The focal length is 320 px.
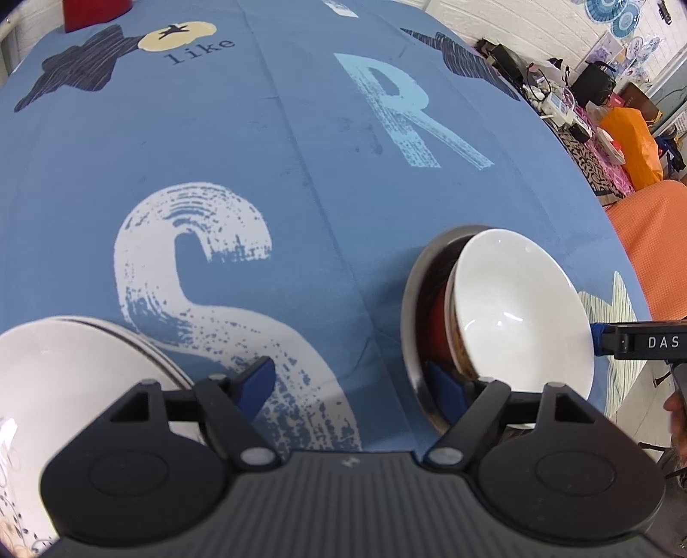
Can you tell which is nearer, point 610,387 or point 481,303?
point 481,303

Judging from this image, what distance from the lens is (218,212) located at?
190 millimetres

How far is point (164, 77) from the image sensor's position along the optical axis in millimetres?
226

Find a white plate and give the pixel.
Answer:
[64,386]

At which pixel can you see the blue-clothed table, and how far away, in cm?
(300,150), 23.1 cm

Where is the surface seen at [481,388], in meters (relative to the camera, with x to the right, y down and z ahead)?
(0.043, 0.035, 0.098)

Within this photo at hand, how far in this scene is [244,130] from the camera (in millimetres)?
224

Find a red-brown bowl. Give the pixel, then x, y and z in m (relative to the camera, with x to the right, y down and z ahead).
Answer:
[439, 327], at (0.040, 0.020, 0.149)

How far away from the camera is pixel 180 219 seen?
0.590 feet

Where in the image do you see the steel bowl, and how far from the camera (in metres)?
(414, 300), 0.153 metres

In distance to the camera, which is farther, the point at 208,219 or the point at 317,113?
the point at 317,113

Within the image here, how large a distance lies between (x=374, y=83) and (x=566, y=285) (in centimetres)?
28.7

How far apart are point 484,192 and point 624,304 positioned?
25.6 centimetres

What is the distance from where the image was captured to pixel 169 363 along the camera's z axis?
0.12m

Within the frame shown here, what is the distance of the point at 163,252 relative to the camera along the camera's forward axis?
0.553ft

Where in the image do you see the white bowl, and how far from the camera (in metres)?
(521, 309), 0.183 metres

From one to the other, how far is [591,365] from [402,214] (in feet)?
0.57

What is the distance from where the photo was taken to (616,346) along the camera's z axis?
0.14 metres

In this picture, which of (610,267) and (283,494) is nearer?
(283,494)

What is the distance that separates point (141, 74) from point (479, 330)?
38.6 centimetres

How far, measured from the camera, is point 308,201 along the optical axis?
0.21 metres

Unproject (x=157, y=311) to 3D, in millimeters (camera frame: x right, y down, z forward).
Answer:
(-111, 15, 155)
